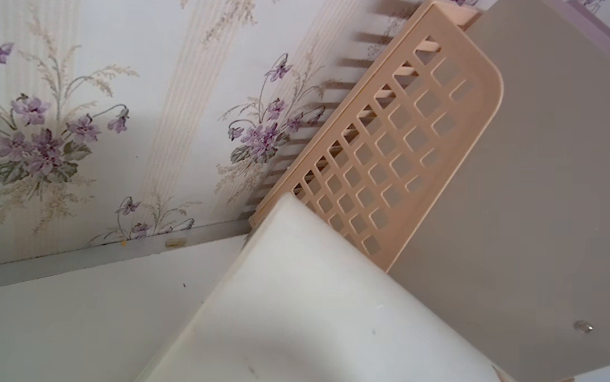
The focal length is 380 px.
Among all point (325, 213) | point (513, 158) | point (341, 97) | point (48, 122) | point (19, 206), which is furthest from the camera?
point (341, 97)

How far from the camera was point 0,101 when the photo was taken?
7.66 inches

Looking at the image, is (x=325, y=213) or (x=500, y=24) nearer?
(x=500, y=24)

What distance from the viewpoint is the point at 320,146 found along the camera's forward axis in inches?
14.96

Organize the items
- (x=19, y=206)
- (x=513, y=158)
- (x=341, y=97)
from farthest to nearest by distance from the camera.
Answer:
(x=341, y=97), (x=513, y=158), (x=19, y=206)

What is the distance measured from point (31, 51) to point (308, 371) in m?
0.21

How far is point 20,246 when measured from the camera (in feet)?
0.94

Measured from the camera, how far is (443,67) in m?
0.30

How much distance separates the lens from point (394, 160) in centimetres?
33.1

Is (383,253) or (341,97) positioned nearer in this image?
(383,253)

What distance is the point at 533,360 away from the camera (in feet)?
1.10

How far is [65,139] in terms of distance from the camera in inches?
9.58

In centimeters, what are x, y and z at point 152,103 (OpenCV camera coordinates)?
(-11.5, -6.2, 26.9)

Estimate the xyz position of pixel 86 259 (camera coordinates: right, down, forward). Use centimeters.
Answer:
(-21.7, 6.3, 33.4)

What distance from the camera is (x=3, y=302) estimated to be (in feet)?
0.84

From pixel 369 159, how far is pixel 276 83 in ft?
0.33

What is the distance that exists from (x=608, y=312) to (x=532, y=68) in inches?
6.52

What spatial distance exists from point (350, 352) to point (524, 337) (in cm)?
25.3

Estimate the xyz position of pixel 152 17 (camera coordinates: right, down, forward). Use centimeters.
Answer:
(-9.3, -10.0, 22.0)

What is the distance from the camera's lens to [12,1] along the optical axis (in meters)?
0.17

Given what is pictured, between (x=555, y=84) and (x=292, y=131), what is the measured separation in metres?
0.20

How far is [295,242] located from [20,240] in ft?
0.90

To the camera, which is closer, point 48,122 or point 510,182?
point 48,122
